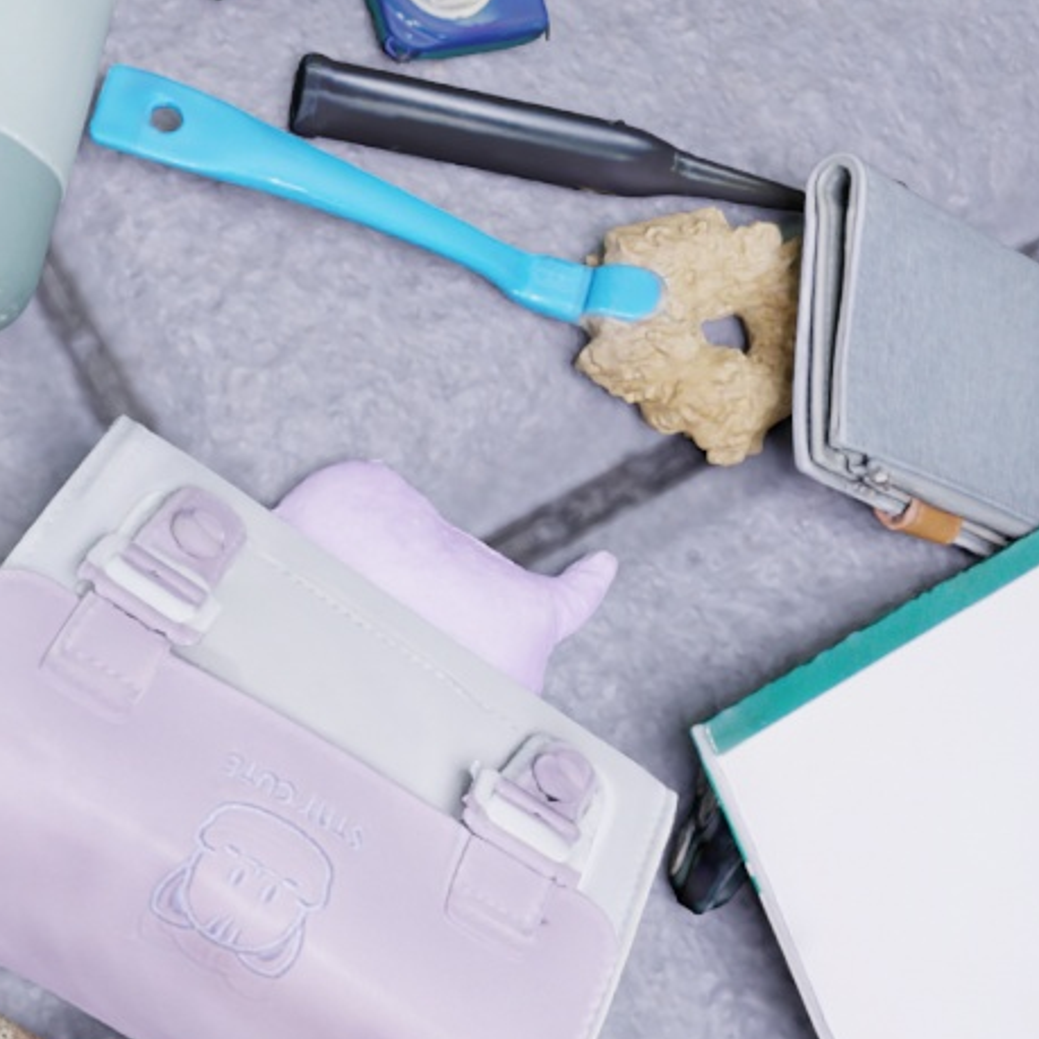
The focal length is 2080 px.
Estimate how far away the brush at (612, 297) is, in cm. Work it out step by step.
Edges: (118, 63), (789, 409)
Real span across the line of sight ~ 23.5 cm
Span in the image = sqrt((789 - 118)**2 + (409 - 63)**2) = 755 px
Depth = focal length * real span / span in the image = 2080 * 23.5 / 755 = 64.7 cm
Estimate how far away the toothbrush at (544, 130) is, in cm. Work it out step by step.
Edges: (290, 91), (802, 208)
Real span across the line of sight ~ 17.2 cm
Span in the image = sqrt((802 - 290)**2 + (208 - 91)**2) = 525 px
Depth = focal length * real span / span in the image = 2080 * 17.2 / 525 = 68.1 cm
